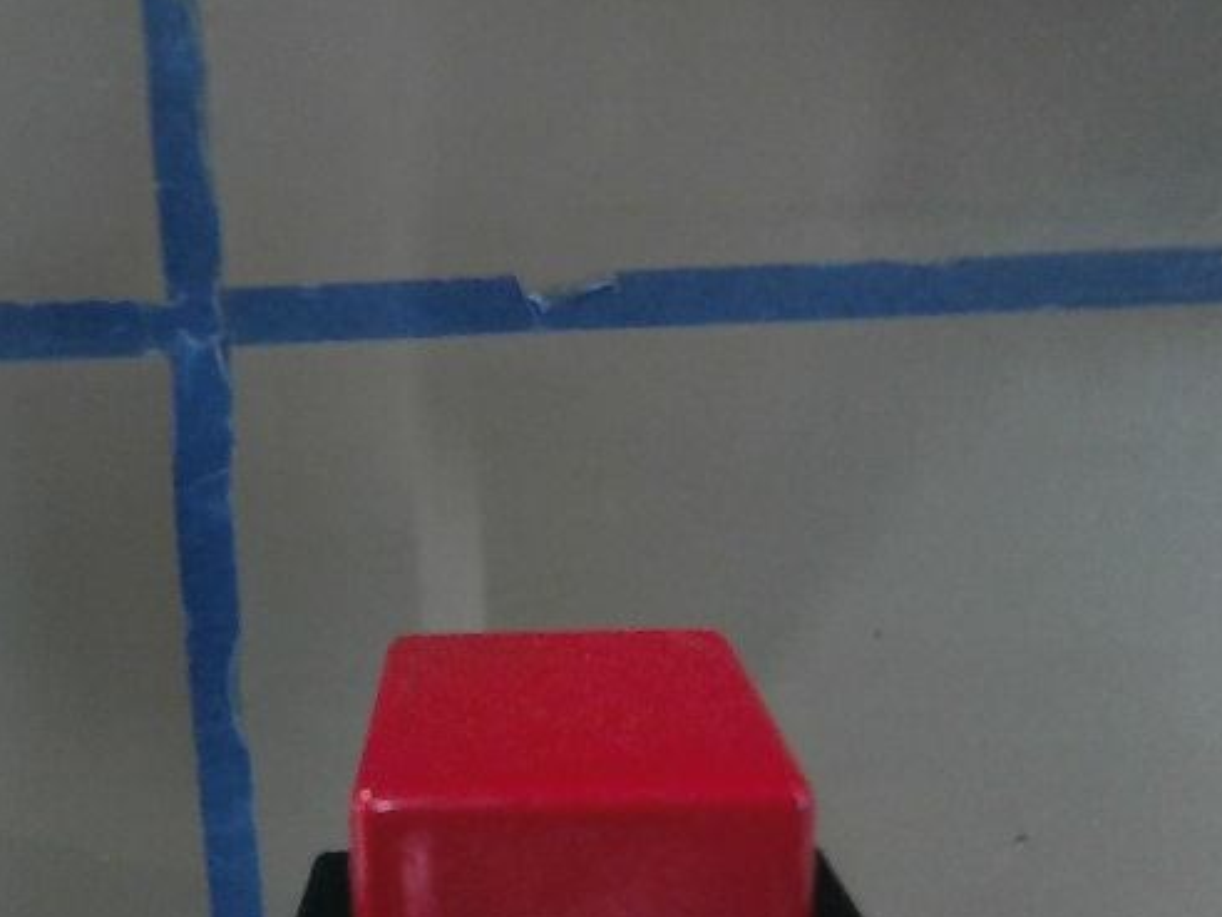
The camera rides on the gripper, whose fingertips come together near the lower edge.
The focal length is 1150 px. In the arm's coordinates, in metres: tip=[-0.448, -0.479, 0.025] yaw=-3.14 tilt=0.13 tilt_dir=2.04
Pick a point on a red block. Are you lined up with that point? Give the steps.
Red block: pixel (584, 818)
Where the gripper would land: (563, 912)
Gap right in the picture ≈ -0.002 m
Gap up in the picture ≈ 0.031 m
Picture right, in the arm's axes = (cos(yaw), sin(yaw)) = (cos(-3.14), sin(-3.14)) = (-1.000, -0.002)
Picture up, in the arm's axes = (-sin(yaw), cos(yaw)) = (0.002, -1.000)
Move = gap right × picture right + gap up × picture up = -0.002 × (-1.000, -0.002) + 0.031 × (0.002, -1.000) = (0.002, -0.031) m
Goal = tip + move = (-0.448, -0.479) + (0.002, -0.031) = (-0.446, -0.510) m
Distance to move = √(0.002² + (-0.031)²) = 0.031 m
Lined up (within 0.02 m)? 0.031 ≥ 0.02, so no
